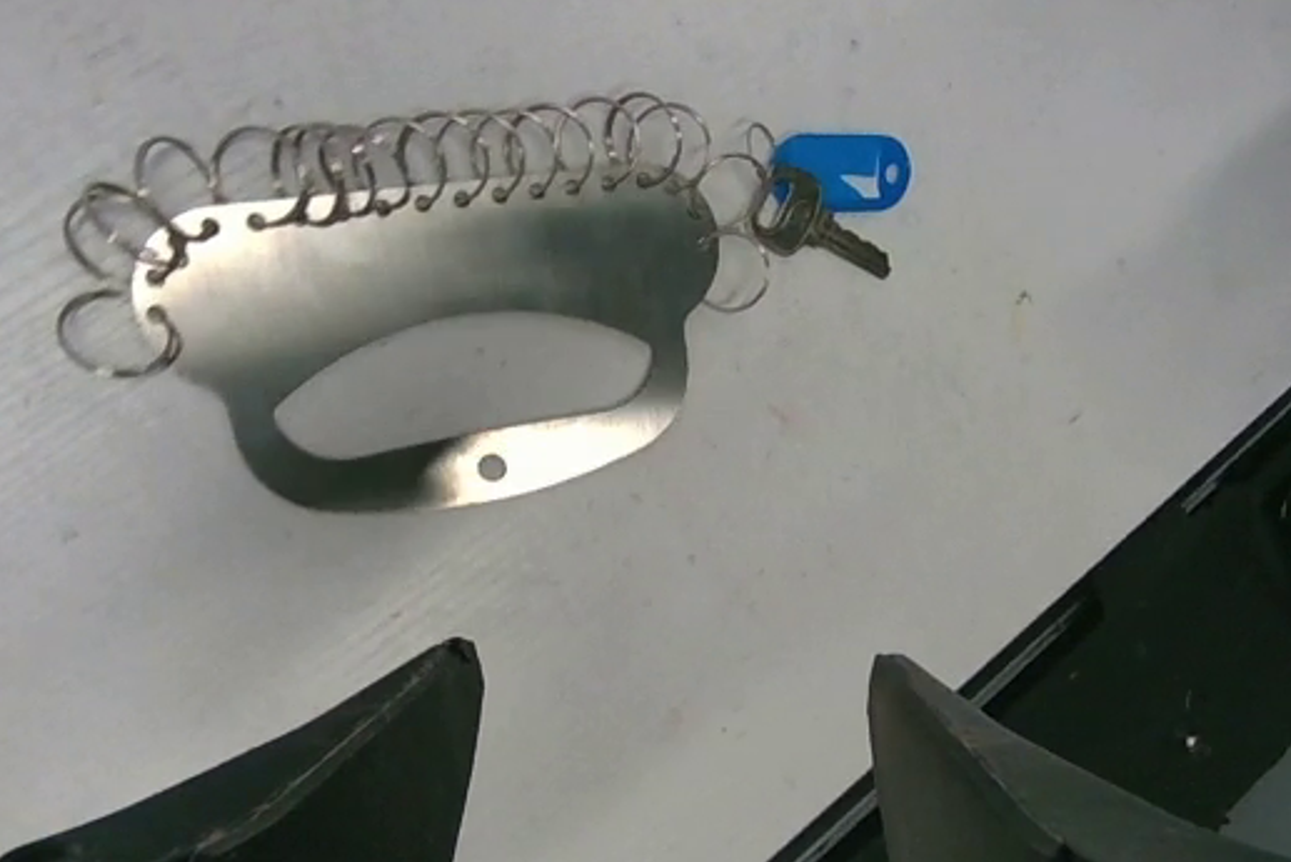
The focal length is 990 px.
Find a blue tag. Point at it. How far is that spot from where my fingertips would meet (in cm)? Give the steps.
Where the fingertips would meet: at (668, 671), depth ≈ 14.9 cm
Blue tag: at (865, 171), depth ≈ 30.2 cm
Forward = object depth - fingertip depth = 30.2 - 14.9 = 15.3 cm
Right of the fingertips ≈ 5.6 cm
Down from the fingertips ≈ -13.7 cm
Straight-line distance = √(forward² + right² + down²) = √(15.3² + 5.6² + (-13.7)²) = 21.3 cm
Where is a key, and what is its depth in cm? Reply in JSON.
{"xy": [802, 223], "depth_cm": 29.7}
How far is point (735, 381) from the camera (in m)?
0.301
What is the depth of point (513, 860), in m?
0.301
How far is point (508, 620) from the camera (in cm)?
28.6
